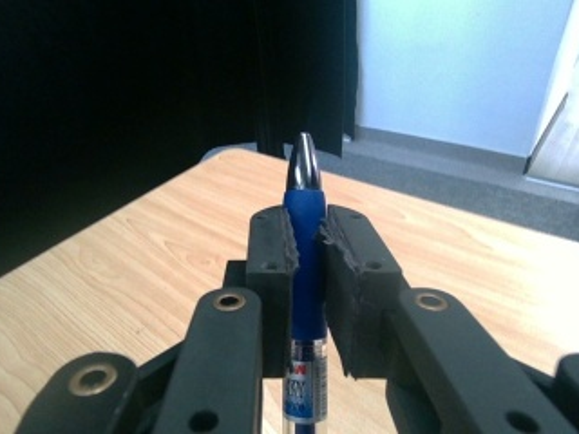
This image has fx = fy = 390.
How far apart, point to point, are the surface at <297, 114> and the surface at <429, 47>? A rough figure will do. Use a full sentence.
Between the surface at <297, 114> and the surface at <429, 47>, the distance is 0.6 m.

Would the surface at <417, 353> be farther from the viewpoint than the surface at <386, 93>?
no

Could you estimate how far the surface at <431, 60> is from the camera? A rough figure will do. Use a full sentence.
Seen from the camera, the surface at <431, 60> lies at a depth of 1.6 m.

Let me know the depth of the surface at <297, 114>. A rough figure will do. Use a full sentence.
The distance from the camera to the surface at <297, 114> is 1.5 m.

